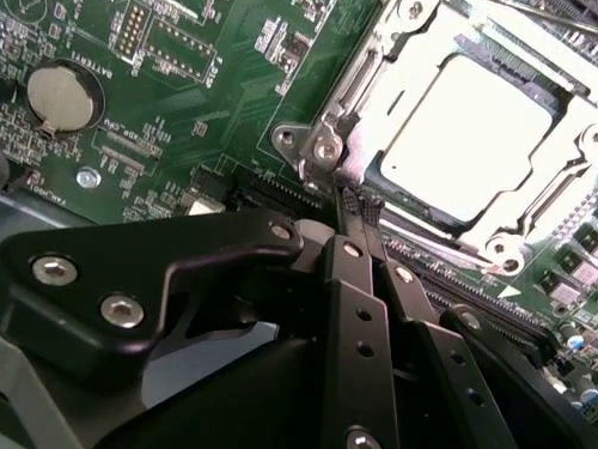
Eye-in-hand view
How distant is the spot at <439, 386> from the spot at <19, 384> (cm)? around 6.9 centimeters
Which sits closer to the camera, the spot at <286, 241> or the spot at <245, 155>, in this frame? the spot at <286, 241>
Is the spot at <285, 108> less than 31 centimeters out from the lens? True or false? true
distance the spot at <337, 272> and the spot at <535, 139>
(in cm) around 8.1 centimeters
Is the spot at <535, 139> more distant from the camera than 11 centimeters? True or false? true
